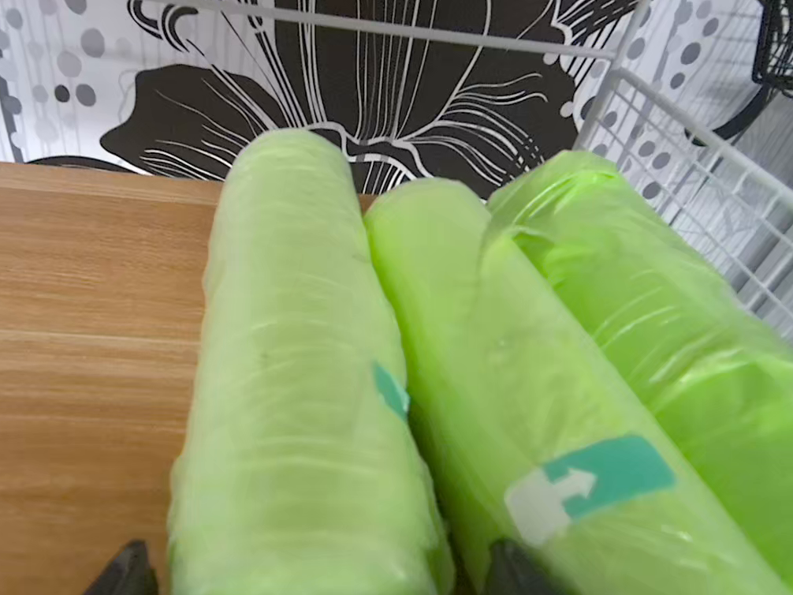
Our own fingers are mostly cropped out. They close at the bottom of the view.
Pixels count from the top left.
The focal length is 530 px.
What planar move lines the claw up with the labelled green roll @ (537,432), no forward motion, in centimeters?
3.9 cm right and 2.0 cm up
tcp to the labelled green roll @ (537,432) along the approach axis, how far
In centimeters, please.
~1.1 cm
